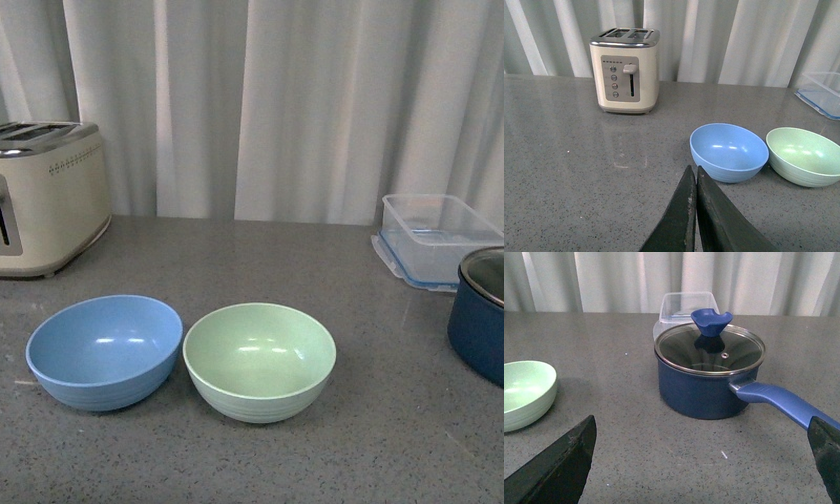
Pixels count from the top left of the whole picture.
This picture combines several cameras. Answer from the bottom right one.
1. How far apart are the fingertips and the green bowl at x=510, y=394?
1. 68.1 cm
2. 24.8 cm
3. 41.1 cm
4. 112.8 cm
3
